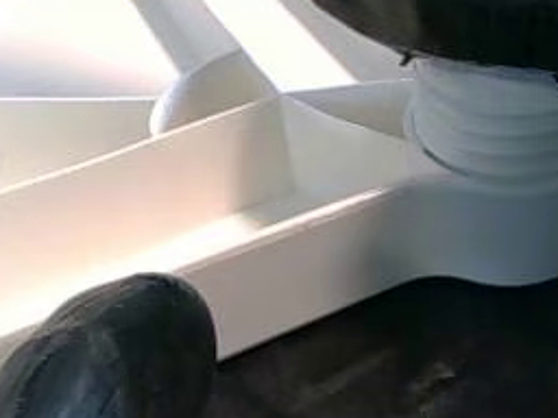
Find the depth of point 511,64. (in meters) 0.164 meters
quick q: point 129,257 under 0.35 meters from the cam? yes
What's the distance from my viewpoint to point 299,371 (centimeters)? 21.0 centimeters
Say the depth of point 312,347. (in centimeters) 21.5 centimeters
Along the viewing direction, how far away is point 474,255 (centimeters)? 20.8 centimeters
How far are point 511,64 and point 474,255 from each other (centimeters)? 5.8 centimeters
